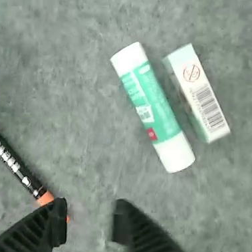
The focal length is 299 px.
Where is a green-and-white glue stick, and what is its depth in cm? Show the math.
Location: (152, 107)
Edges: (123, 48), (184, 169)
Size in pixels = √((184 − 123)² + (169 − 48)²) = 136 px
True size ≈ 8.3 cm
Distance = focal length × true size ÷ size in pixels = 299 × 8.3 ÷ 136 = 18.2 cm
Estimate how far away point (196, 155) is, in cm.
20.5
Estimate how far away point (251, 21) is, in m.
0.190
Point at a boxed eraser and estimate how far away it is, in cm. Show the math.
Location: (195, 92)
Edges: (176, 50), (219, 138)
Size in pixels = √((219 − 176)² + (138 − 50)²) = 98 px
True size ≈ 6.0 cm
Distance = focal length × true size ÷ size in pixels = 299 × 6.0 ÷ 98 = 18.3 cm
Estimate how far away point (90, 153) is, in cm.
20.4
